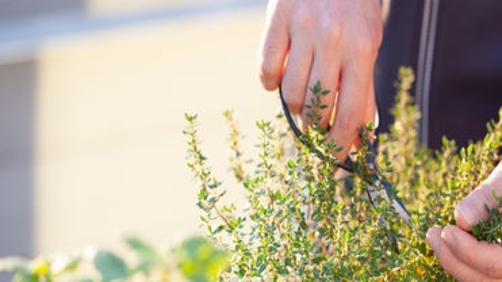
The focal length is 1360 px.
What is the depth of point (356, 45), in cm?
106.6
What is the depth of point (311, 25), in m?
1.062
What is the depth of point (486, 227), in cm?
92.6
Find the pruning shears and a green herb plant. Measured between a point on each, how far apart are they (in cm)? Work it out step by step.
Pruning shears: pixel (364, 174), depth ≈ 96.0 cm
Green herb plant: pixel (352, 254), depth ≈ 90.1 cm
Offset in the image plane ≈ 5.6 cm
Depth offset = 96.0 - 90.1 = 5.9 cm
Total distance = √(offset in the image plane² + depth offset²) = √(5.6² + 5.9²) = 8.1 cm
